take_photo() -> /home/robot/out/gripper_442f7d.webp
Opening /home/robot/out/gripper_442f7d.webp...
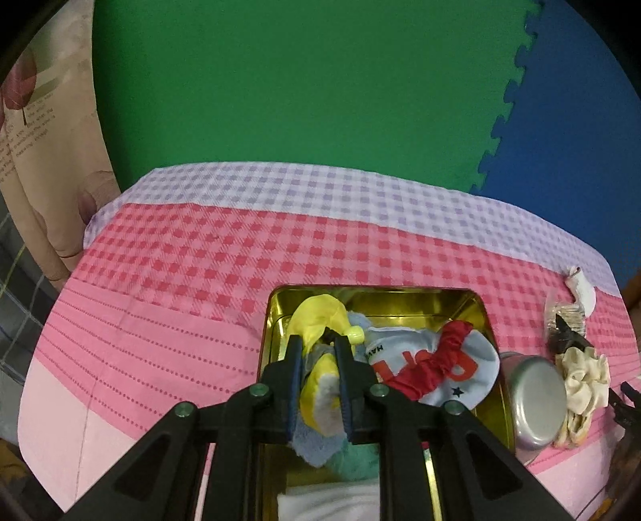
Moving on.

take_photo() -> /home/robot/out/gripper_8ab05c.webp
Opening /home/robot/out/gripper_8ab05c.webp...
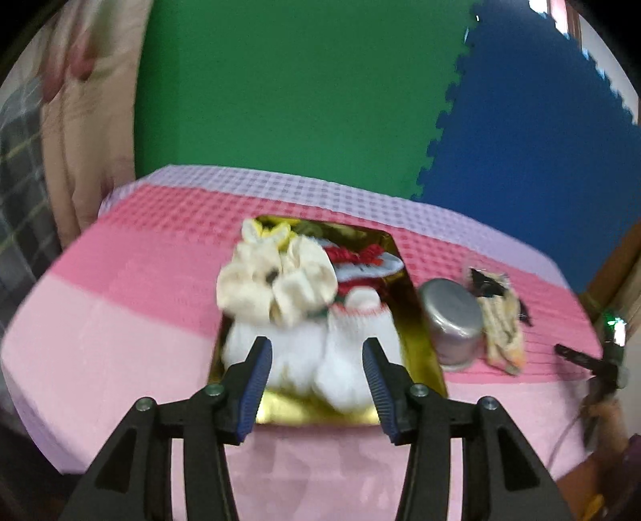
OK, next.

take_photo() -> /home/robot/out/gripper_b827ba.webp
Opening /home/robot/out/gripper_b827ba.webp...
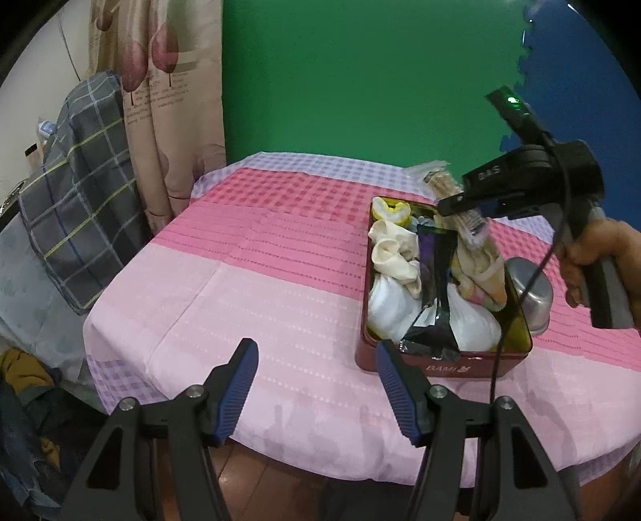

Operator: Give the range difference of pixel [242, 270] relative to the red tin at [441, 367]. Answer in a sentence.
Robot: Pixel [242, 270] sits 11.6 centimetres further back.
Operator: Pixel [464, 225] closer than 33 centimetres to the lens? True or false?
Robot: true
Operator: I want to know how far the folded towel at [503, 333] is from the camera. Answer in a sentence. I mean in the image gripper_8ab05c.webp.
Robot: The depth is 23.2 centimetres.
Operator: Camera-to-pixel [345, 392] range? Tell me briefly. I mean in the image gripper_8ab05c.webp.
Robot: Somewhere near 16.2 centimetres.
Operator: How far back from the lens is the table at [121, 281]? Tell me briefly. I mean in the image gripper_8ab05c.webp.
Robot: Approximately 23.7 centimetres.
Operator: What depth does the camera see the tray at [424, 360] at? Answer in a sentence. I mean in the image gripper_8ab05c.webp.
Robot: It's about 19.0 centimetres away.
